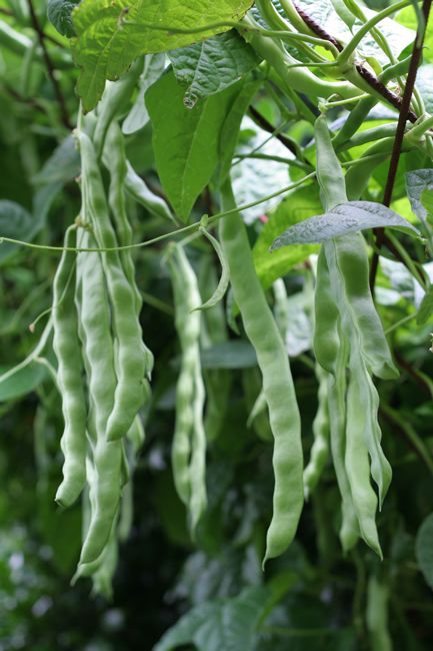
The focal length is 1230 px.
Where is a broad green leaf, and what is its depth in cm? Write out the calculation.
Location: (186, 139)
Endpoints: (172, 71), (186, 219)
Size in pixels = √((186 − 172)² + (219 − 71)²) = 149 px
Physical size ≈ 8.2 cm
Distance from the camera = focal length × physical size / size in pixels = 1230 × 8.2 / 149 = 67.7 cm
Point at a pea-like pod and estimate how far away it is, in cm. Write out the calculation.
Location: (273, 380)
Endpoints: (228, 181), (288, 545)
Size in pixels = √((288 − 228)² + (545 − 181)²) = 369 px
Physical size ≈ 18.8 cm
Distance from the camera = focal length × physical size / size in pixels = 1230 × 18.8 / 369 = 62.7 cm
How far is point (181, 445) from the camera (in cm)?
82.6
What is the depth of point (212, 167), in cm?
69.3
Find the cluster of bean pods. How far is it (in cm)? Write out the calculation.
Location: (101, 354)
Endpoints: (101, 590), (117, 89)
Size in pixels = √((117 − 101)² + (590 − 89)²) = 501 px
Physical size ≈ 26.4 cm
Distance from the camera = focal length × physical size / size in pixels = 1230 × 26.4 / 501 = 64.8 cm
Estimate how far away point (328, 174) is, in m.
0.589
